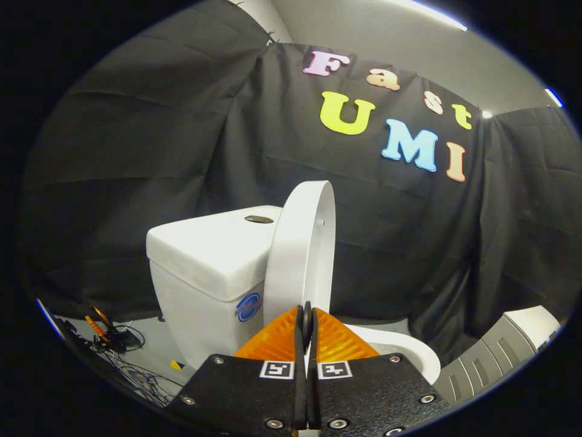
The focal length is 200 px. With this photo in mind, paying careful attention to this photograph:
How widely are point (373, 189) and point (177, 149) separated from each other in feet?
3.171

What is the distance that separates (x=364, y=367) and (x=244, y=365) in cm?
5.3

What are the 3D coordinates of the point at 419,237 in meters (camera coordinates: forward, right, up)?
(0.928, 0.707, -0.112)

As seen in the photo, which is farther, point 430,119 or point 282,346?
point 430,119

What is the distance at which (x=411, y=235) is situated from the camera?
931mm

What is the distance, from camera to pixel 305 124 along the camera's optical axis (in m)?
0.960

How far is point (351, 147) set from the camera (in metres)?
0.955

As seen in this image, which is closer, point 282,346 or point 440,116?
point 282,346

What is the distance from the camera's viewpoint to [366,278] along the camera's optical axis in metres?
0.972

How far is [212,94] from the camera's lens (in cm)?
77.8

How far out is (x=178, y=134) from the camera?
0.712 metres

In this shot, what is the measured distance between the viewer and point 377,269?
37.85 inches

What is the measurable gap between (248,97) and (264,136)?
338mm

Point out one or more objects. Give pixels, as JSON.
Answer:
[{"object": "tank", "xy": [208, 261]}, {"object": "flush button", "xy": [258, 220]}]

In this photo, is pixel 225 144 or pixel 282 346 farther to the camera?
pixel 225 144

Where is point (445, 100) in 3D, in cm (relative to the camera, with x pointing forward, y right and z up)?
(89.0, 113.4, 107.8)

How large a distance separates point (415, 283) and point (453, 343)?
1.844 feet

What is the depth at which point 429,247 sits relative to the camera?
36.48 inches
